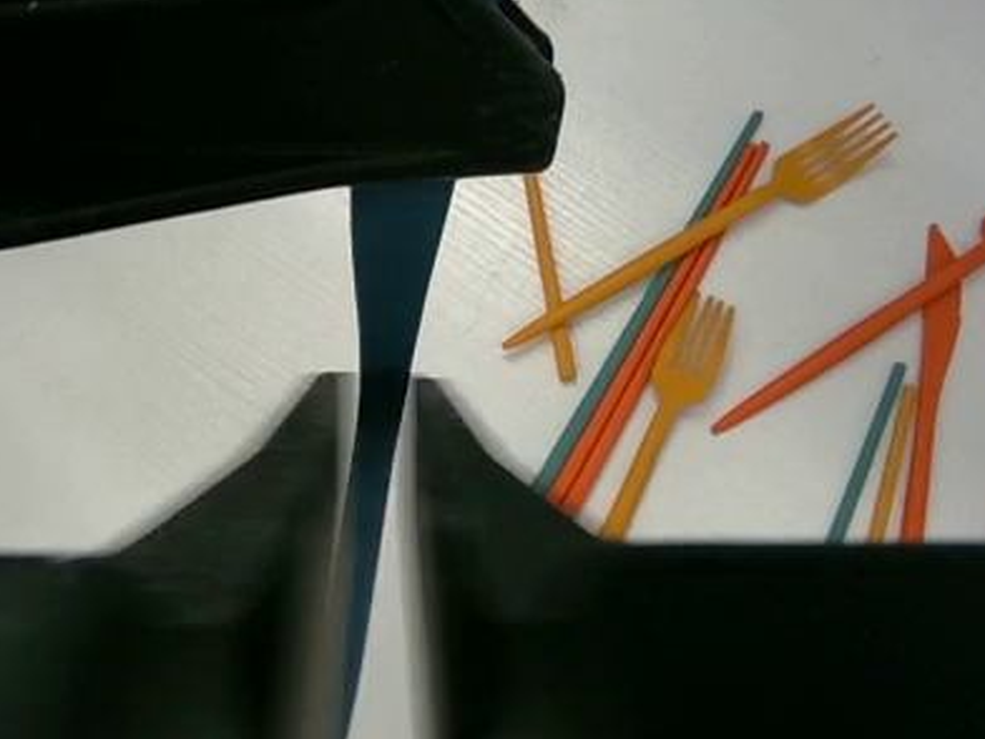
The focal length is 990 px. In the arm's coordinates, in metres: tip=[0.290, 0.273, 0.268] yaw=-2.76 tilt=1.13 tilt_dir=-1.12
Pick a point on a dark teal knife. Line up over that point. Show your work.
Dark teal knife: pixel (398, 262)
Where the gripper would land: (373, 395)
Offset right in the image: about 0.006 m
Offset up in the image: about 0.017 m
Image right, in the arm's axes = (cos(yaw), sin(yaw)) = (cos(-2.76), sin(-2.76)) = (-0.928, -0.372)
Image up, in the arm's axes = (-sin(yaw), cos(yaw)) = (0.372, -0.928)
Move = offset right * image right + offset up * image up = 0.006 * (-0.928, -0.372) + 0.017 * (0.372, -0.928) = (0.001, -0.018) m
Goal = tip + move = (0.290, 0.273) + (0.001, -0.018) = (0.291, 0.255) m
Length of the move = sqrt(0.001^2 + (-0.018)^2) = 0.018 m
Lined up before the move (within 0.02 m)? 0.018 < 0.02, so yes
